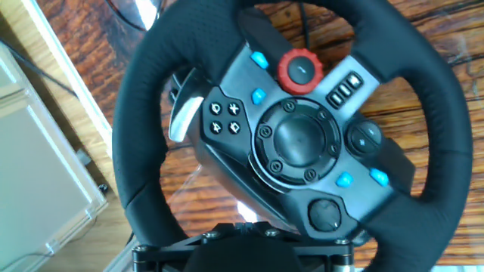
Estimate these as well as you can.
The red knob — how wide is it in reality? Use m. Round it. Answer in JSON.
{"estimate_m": 0.04}
